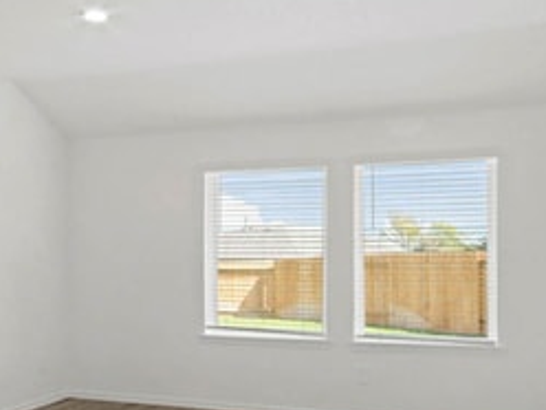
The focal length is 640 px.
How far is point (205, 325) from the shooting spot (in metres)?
5.87

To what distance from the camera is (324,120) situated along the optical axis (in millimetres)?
5727

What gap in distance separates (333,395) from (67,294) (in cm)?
277

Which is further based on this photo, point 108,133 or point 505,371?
point 108,133

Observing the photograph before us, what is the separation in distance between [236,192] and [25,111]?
2.05 meters

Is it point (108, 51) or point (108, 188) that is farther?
point (108, 188)

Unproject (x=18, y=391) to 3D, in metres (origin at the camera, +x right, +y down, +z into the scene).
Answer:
(-2.24, 1.63, 5.28)

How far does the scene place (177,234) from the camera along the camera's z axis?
598 centimetres

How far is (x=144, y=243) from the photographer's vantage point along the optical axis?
19.8 ft

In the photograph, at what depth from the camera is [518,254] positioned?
5.22m

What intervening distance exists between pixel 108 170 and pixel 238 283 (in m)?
1.68

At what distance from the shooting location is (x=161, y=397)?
5847mm

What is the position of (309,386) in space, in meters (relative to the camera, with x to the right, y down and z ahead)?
(0.30, 1.60, 5.53)

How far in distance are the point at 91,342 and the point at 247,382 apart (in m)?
1.63

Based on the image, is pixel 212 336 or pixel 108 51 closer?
pixel 108 51

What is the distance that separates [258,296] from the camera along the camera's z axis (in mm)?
5907

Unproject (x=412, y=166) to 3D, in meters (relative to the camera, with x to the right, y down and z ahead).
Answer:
(1.15, -0.30, 5.61)

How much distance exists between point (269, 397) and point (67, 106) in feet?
10.5

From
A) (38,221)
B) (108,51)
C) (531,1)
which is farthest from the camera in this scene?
(38,221)

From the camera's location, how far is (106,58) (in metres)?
4.88

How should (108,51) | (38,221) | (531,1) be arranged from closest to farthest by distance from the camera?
(531,1)
(108,51)
(38,221)

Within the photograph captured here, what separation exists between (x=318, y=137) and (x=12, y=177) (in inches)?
106

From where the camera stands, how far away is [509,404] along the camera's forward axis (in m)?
5.12
